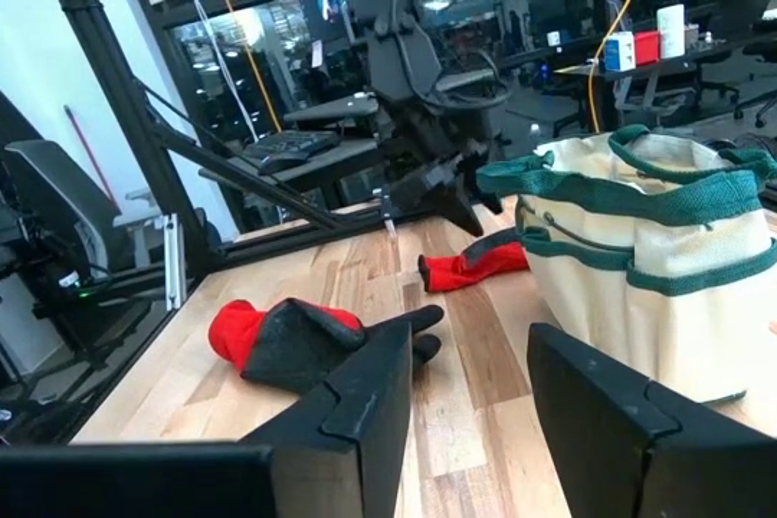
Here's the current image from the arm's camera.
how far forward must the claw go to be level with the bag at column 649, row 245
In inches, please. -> Around 5.0 inches to go.
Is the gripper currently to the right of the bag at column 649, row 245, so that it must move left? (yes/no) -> no
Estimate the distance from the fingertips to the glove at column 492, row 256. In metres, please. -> Distance is 0.399 metres.
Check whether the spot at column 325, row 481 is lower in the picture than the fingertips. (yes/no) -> Yes.
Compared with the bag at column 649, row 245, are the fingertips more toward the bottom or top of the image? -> The fingertips are closer to the bottom edge than the bag at column 649, row 245.
